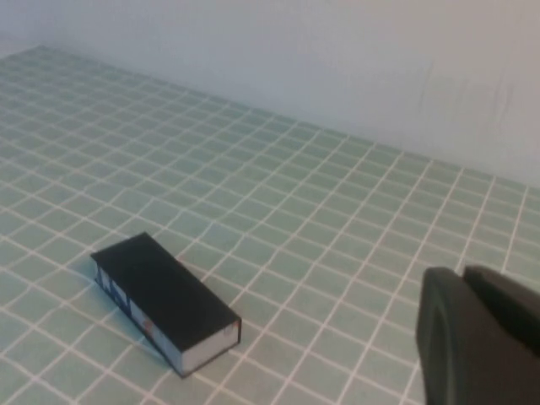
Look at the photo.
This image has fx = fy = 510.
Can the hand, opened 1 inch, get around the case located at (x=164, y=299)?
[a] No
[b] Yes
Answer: [a]
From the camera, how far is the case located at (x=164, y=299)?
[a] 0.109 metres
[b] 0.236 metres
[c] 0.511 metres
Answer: [c]
